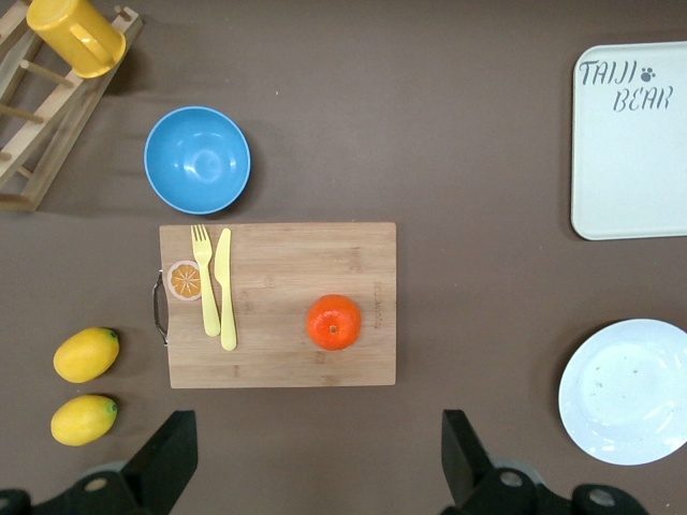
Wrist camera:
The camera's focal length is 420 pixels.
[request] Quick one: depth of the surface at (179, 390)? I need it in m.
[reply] 0.610 m
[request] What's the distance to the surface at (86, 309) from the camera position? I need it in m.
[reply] 0.593 m
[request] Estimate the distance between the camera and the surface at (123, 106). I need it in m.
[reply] 0.563 m
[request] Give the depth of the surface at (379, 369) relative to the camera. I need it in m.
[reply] 0.605 m
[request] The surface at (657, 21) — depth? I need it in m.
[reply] 0.568 m
